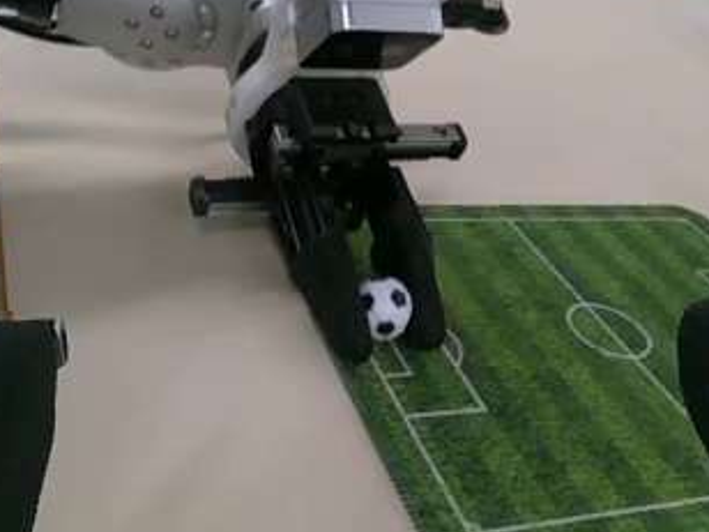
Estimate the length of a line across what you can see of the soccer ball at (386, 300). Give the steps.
Real size ≈ 2.1 cm
Edges: (381, 279), (396, 337)
Size in the image = sqrt((396 - 381)^2 + (337 - 279)^2) = 60 px
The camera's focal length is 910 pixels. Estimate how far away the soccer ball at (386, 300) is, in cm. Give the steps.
Distance = focal length * real size / size in the image = 910 * 2.1 / 60 = 31.9 cm
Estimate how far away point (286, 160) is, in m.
0.338
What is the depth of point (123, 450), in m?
0.258
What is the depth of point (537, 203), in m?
0.443
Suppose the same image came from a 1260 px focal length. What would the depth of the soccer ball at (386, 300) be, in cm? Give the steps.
Distance = focal length * real size / size in the image = 1260 * 2.1 / 60 = 44.1 cm
